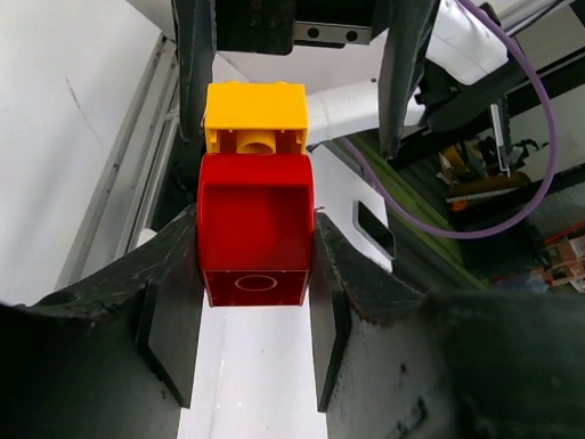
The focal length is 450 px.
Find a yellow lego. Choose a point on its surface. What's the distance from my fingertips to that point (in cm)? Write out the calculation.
Where the fingertips would meet: at (257, 219), depth ~ 14.9 cm
Yellow lego: at (251, 119), depth ~ 13.8 cm
Ahead = object depth - fingertip depth = 13.8 - 14.9 = -1.1 cm
Right of the fingertips ~ -0.1 cm
Down from the fingertips ~ -3.2 cm
Distance = sqrt(ahead**2 + right**2 + down**2) = sqrt((-1.1)**2 + (-0.1)**2 + (-3.2)**2) = 3.4 cm
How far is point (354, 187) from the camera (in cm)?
101.6
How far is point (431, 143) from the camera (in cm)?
382.8
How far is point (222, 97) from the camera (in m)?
0.142
